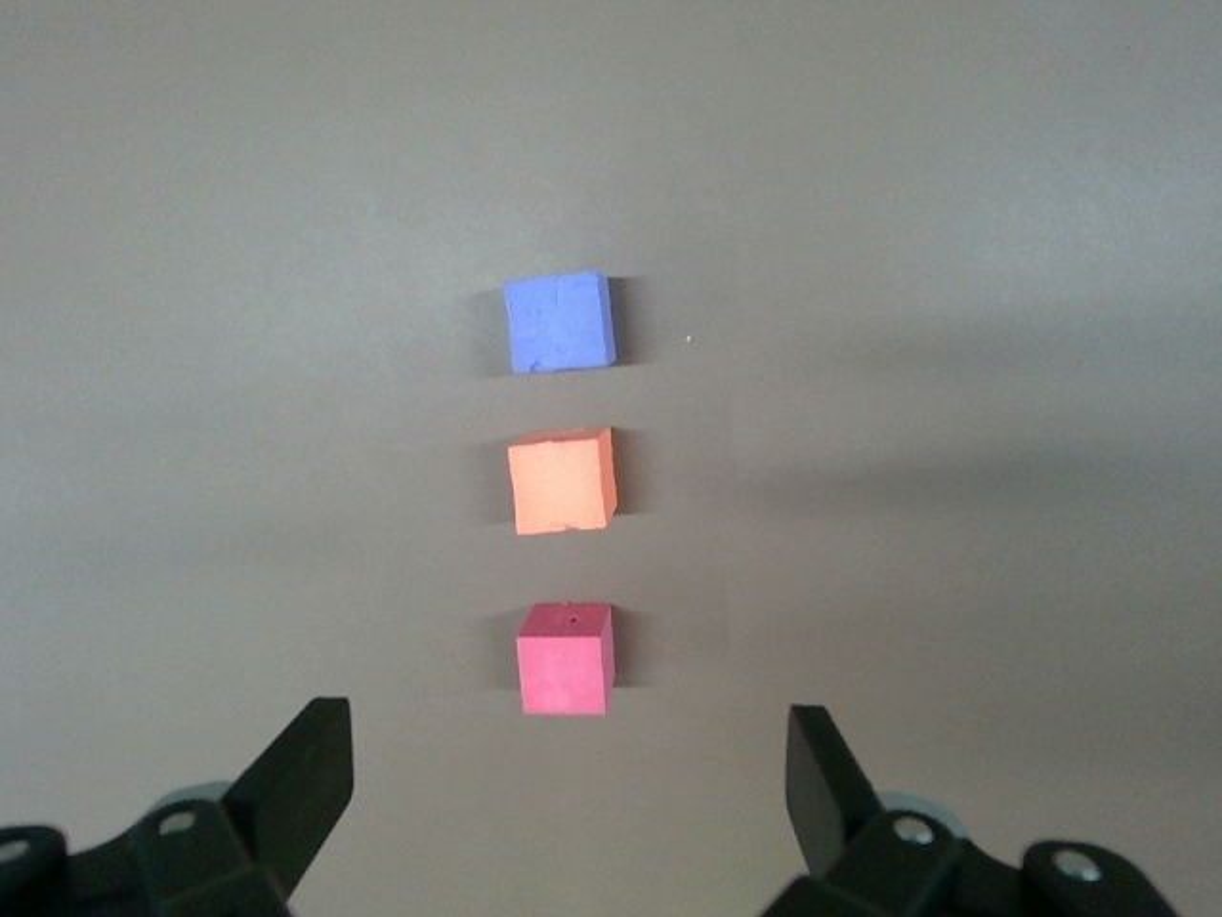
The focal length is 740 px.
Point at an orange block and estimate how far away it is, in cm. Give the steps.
Position in the image: (562, 472)
Endpoints: (558, 432), (567, 529)
Apparent size = sqrt((567 - 558)^2 + (529 - 432)^2) = 97 px
Actual size: about 6.5 cm
Distance = focal length * actual size / apparent size = 740 * 6.5 / 97 = 49.6 cm
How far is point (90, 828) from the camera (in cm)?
66.0
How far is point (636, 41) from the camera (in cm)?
48.3
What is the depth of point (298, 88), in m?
0.512
